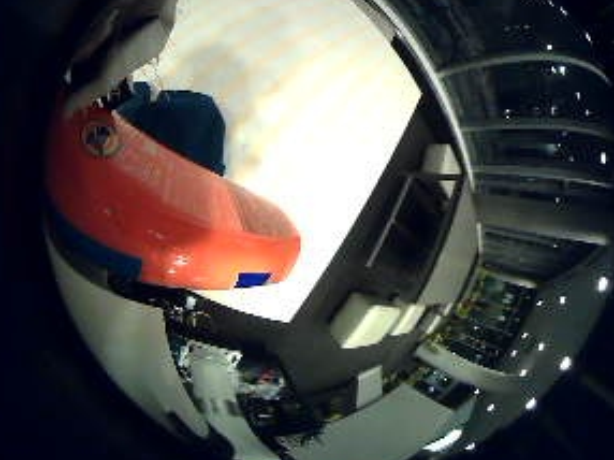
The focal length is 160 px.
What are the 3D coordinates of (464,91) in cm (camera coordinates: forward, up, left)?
(111.3, 203.4, -247.2)

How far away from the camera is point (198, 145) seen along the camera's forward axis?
19.9 centimetres

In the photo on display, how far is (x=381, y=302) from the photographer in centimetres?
155.8

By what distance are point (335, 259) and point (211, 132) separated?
1.217 meters

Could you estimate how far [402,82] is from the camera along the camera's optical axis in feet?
1.168

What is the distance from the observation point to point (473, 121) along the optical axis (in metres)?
1.278

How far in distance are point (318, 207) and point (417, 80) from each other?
199.1cm

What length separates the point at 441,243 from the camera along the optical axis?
896 mm

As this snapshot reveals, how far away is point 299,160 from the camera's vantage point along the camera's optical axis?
0.325 meters

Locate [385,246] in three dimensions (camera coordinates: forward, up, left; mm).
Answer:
(1528, -190, -769)

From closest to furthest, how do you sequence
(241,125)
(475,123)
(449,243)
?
1. (241,125)
2. (449,243)
3. (475,123)

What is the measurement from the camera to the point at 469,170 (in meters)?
1.912

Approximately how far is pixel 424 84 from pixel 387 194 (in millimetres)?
1367

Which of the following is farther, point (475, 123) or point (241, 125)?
point (475, 123)

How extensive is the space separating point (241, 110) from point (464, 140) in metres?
3.288

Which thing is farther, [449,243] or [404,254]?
[404,254]

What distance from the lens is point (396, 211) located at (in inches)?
51.07

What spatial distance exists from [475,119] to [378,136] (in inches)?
117.24

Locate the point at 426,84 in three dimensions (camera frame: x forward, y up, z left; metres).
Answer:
(0.965, 1.505, -1.264)

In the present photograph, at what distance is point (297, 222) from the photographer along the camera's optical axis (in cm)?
36.8

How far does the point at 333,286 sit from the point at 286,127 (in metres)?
1.323

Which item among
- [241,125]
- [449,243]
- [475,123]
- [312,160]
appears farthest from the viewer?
[475,123]

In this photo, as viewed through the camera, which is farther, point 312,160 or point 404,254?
point 404,254
